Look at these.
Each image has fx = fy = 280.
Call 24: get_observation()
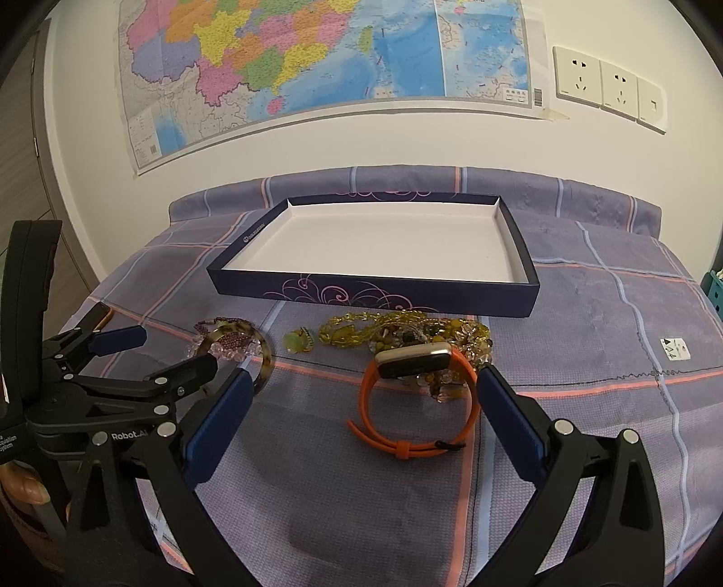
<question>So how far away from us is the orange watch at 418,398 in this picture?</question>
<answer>158 mm</answer>
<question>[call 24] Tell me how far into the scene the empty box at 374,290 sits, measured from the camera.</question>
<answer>209 mm</answer>
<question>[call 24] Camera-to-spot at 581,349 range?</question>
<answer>158 mm</answer>
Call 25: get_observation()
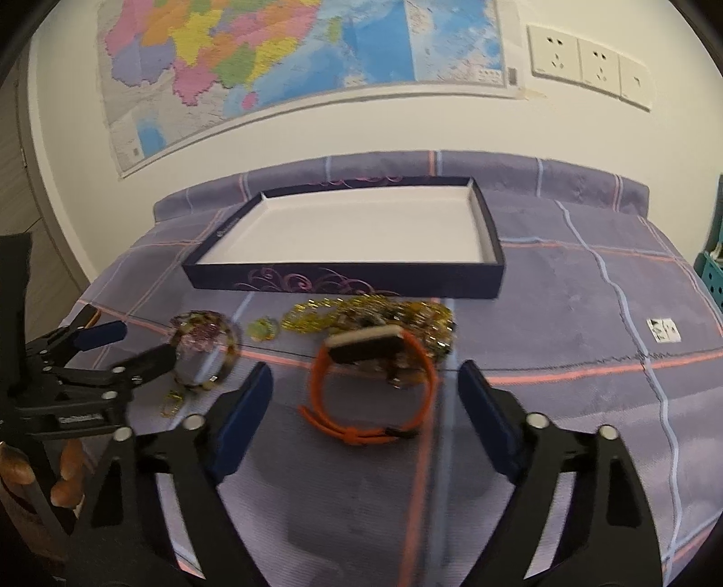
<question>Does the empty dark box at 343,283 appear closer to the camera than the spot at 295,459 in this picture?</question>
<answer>No</answer>
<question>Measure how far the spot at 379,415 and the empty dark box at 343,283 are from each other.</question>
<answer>105 mm</answer>
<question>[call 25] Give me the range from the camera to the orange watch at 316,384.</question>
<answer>144 mm</answer>
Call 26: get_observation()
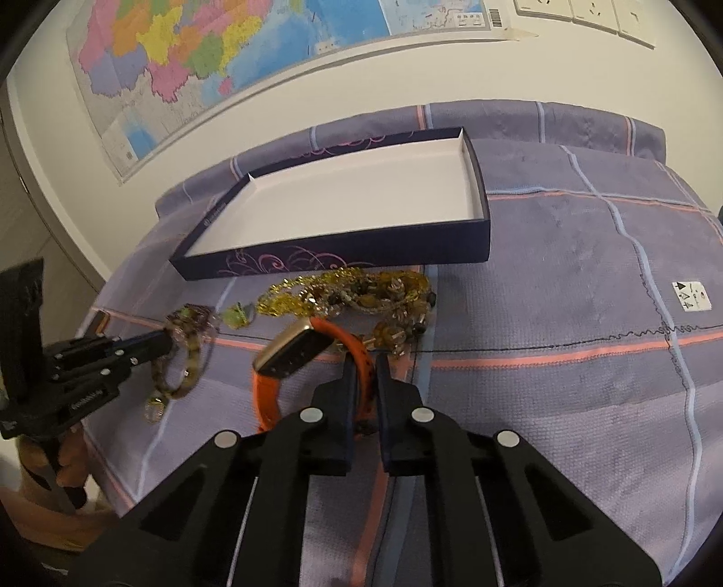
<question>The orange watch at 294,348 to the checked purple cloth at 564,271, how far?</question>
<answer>162 mm</answer>
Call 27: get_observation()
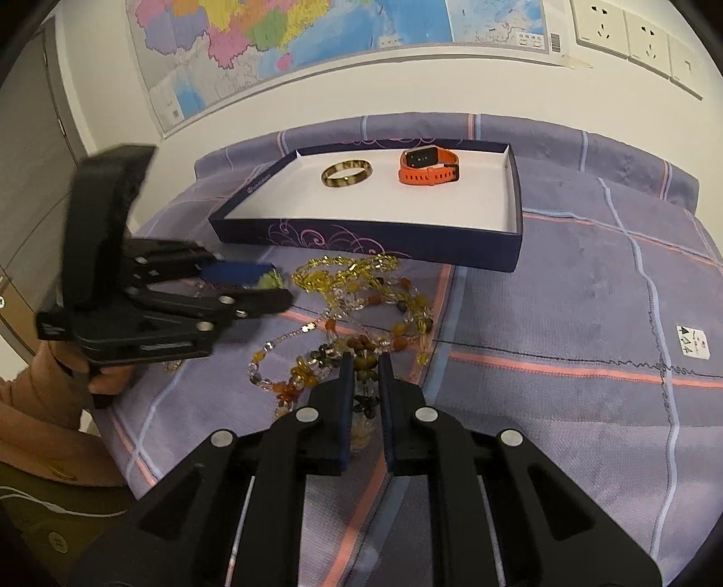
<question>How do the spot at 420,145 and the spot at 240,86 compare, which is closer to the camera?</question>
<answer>The spot at 420,145</answer>
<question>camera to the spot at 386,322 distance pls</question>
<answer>170 mm</answer>
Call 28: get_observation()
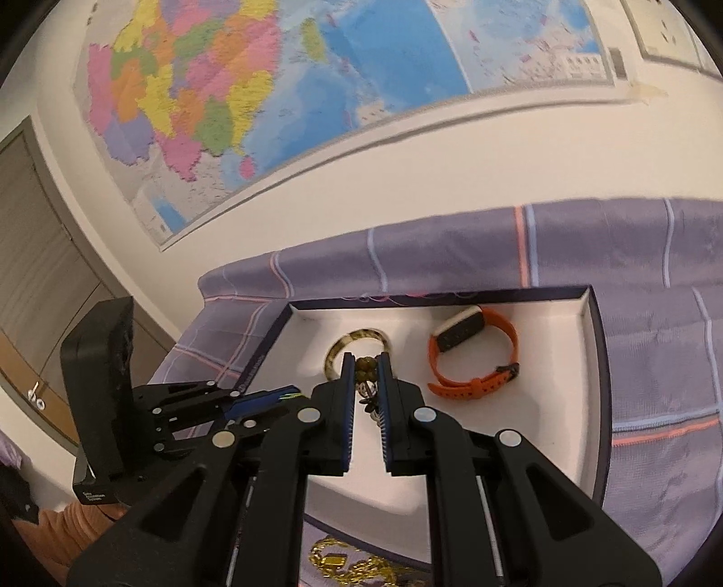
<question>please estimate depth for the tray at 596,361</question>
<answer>125 mm</answer>
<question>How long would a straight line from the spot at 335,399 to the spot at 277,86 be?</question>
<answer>292 mm</answer>
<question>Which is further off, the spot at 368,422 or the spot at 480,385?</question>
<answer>The spot at 368,422</answer>
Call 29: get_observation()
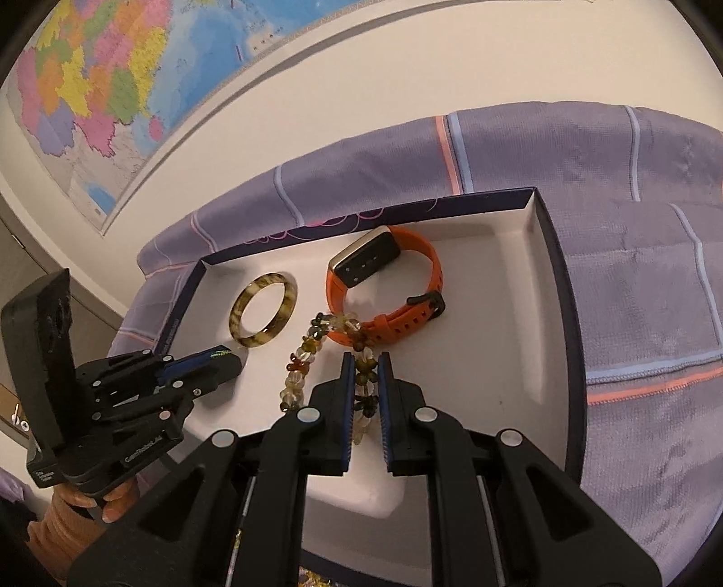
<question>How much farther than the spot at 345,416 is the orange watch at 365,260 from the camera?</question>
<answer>84 mm</answer>
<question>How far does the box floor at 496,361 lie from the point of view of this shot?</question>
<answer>115 mm</answer>
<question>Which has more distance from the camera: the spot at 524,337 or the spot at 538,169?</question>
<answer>The spot at 538,169</answer>
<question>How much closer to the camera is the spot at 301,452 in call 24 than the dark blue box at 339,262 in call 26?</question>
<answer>54 mm</answer>
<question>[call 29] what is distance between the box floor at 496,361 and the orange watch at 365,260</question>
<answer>94 mm</answer>
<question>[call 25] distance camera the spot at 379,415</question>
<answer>144 mm</answer>
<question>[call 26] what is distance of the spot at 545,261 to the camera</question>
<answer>150 mm</answer>
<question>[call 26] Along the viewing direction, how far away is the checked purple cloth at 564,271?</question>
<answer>140 mm</answer>
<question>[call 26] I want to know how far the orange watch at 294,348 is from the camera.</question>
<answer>116 mm</answer>
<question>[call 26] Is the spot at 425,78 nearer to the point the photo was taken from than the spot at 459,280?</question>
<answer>No</answer>
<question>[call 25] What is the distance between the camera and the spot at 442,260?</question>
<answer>238 mm</answer>
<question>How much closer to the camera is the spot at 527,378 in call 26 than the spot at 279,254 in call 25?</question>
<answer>175 mm</answer>
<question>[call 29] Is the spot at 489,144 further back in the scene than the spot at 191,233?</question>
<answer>No</answer>
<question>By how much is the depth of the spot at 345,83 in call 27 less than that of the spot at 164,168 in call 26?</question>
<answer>135 mm</answer>
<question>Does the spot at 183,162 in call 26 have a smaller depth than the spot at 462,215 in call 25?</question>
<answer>No</answer>
